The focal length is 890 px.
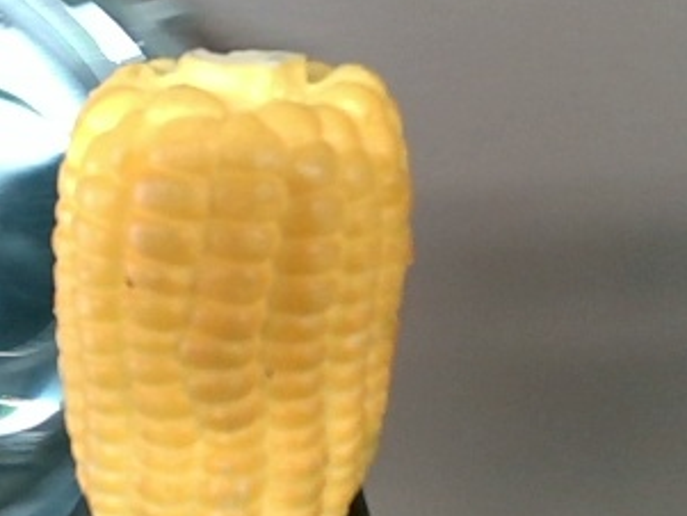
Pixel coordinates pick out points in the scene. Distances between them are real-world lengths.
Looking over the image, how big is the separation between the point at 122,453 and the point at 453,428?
0.329m

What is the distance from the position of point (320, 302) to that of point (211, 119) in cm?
2.7

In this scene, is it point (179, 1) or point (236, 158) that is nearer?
point (236, 158)

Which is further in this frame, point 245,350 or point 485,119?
point 485,119

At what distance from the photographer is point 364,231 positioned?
0.370ft

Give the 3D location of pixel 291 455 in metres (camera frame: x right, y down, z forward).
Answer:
(-0.007, 0.026, 0.121)

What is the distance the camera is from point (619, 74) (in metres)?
0.401

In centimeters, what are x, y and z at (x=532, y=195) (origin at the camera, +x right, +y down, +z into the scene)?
(8.7, -3.0, 41.2)

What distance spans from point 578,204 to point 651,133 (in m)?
0.046

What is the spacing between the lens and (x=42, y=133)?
1.172 ft

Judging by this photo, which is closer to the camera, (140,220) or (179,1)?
(140,220)

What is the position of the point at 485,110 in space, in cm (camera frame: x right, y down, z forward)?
(6.5, -6.8, 40.5)

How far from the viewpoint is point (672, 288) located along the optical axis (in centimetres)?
41.9

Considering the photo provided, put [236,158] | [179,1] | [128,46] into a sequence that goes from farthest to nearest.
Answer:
[179,1] > [128,46] > [236,158]

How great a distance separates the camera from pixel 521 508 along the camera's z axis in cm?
44.1

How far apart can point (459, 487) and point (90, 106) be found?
36.3cm

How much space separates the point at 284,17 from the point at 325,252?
310 millimetres

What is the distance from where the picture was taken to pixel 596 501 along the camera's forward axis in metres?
0.439

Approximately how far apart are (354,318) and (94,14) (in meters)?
0.219

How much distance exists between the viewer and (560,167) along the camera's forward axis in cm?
41.0

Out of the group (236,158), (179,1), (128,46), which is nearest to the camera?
(236,158)

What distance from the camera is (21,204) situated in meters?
0.366

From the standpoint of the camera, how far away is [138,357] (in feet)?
0.373
